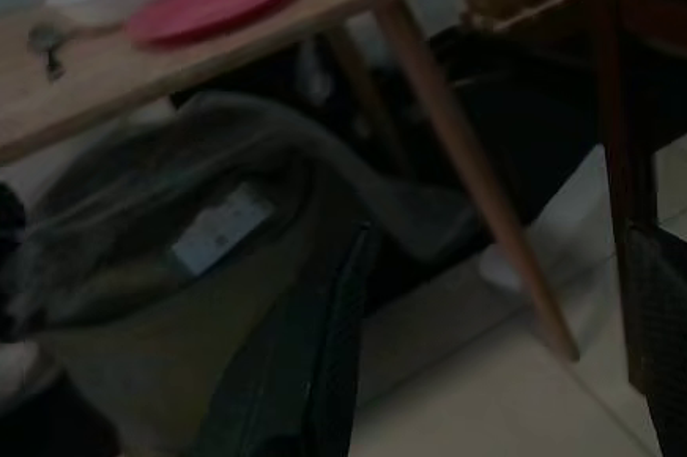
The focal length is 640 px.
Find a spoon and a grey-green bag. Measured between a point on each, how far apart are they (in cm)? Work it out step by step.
Spoon: at (46, 43), depth ≈ 76.1 cm
Grey-green bag: at (191, 246), depth ≈ 85.2 cm
Offset in the image plane ≈ 29.3 cm
Depth offset = 85.2 - 76.1 = 9.1 cm
Total distance = √(offset in the image plane² + depth offset²) = √(29.3² + 9.1²) = 30.7 cm
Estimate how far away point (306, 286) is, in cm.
9.5
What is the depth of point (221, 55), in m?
0.598
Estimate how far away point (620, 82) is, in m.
0.635
